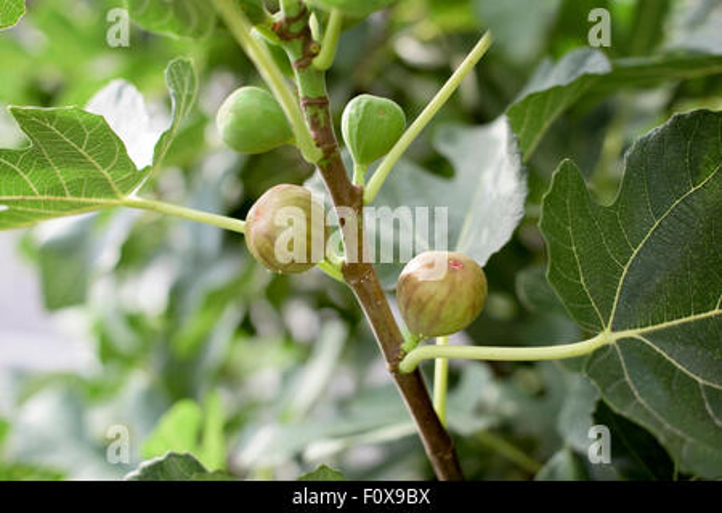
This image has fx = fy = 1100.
real distance the fig stem at 504,351 to the unripe green fig at 440,292	3.9 centimetres
the unripe green fig at 440,292 real width	3.8 centimetres
physical length of the fig stem at 504,351	9.1 centimetres
